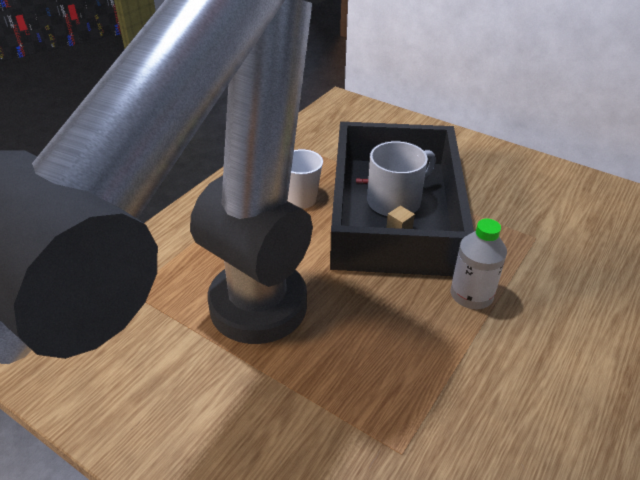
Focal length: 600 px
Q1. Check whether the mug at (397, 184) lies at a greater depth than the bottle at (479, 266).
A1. yes

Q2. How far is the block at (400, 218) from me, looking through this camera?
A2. 36.4 in

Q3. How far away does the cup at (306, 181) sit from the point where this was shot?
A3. 37.4 in

